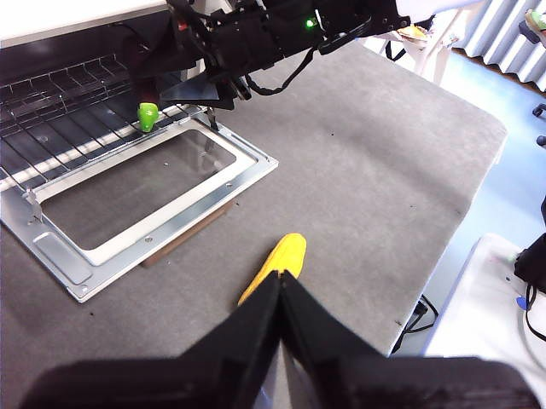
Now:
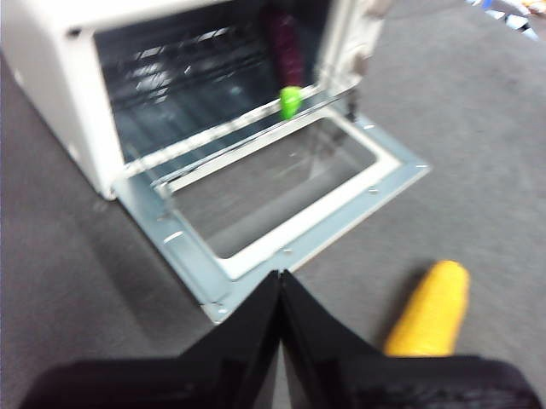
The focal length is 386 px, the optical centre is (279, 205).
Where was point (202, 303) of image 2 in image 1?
[67, 286]
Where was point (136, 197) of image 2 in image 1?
[7, 207]
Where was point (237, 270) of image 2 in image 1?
[100, 258]
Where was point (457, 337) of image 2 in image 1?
hidden
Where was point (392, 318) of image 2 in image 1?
[249, 285]
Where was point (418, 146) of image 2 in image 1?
[279, 149]
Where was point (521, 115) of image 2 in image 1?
[368, 118]
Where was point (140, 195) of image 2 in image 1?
[12, 205]
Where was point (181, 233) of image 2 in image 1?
[49, 232]
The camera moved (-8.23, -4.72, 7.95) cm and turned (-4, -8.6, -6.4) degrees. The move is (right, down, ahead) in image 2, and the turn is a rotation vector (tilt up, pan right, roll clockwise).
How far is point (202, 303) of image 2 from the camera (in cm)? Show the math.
Match in image 1: (67, 286)
Lens distortion: small
Corrected for the turn = (67, 286) rotated by (4, 8.6, 6.4) degrees = (133, 235)
Disparity in x = 133 − 202 = -69 px
Pixels from centre = 133 − 279 = -146 px
Depth = (focal length × move right − pixels from centre × move ahead) ÷ disparity = (386 × (-8.23) − (-146) × 7.95) ÷ (-69) = (-3176.78 − (-1160.7)) ÷ (-69) = -2016.08 ÷ (-69) = 29.2 cm
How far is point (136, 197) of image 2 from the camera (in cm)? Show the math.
Match in image 1: (7, 207)
Lens distortion: small
Corrected for the turn = (7, 207) rotated by (4, 8.6, 6.4) degrees = (88, 156)
Disparity in x = 88 − 136 = -48 px
Pixels from centre = 88 − 279 = -191 px
Depth = (focal length × move right − pixels from centre × move ahead) ÷ disparity = (386 × (-8.23) − (-191) × 7.95) ÷ (-48) = (-3176.78 − (-1518.45)) ÷ (-48) = -1658.33 ÷ (-48) = 34.5 cm
